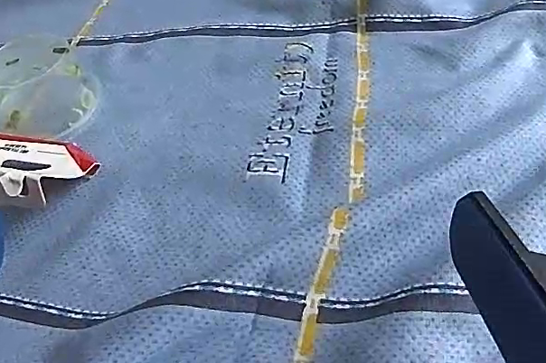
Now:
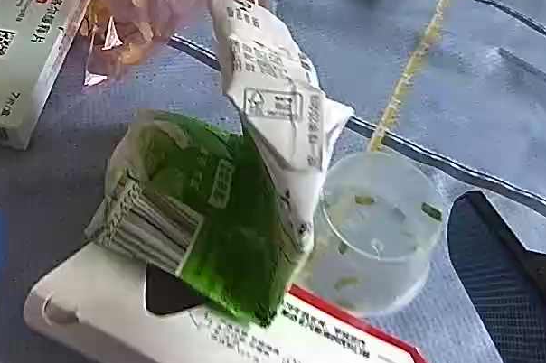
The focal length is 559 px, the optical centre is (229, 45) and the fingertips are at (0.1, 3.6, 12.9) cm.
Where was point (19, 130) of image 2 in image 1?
out of view
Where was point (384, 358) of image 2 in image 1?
[41, 151]
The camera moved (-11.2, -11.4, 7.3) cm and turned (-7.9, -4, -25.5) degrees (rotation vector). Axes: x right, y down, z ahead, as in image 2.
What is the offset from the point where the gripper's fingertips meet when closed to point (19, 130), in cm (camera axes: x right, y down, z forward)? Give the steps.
Match in image 1: out of view, so can't triangulate
Depth ≈ 18.8 cm
Right of the camera ≈ -7.5 cm
Down from the camera ≈ 3.1 cm
Offset = (right, down, depth) - fingertips = (-7.5, 3.1, 18.8) - (0.1, 3.6, 12.9) = (-7.6, -0.5, 5.9) cm
Would closing now pinch that exact spot? no
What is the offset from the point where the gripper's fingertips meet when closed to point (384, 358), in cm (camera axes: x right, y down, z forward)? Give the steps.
Match in image 1: (41, 151)
Lens distortion: too large to triangulate
Depth ≈ 14.4 cm
Right of the camera ≈ 4.7 cm
Down from the camera ≈ 9.4 cm
Offset = (right, down, depth) - fingertips = (4.7, 9.4, 14.4) - (0.1, 3.6, 12.9) = (4.6, 5.8, 1.5) cm
Would closing now pinch that exact spot? no
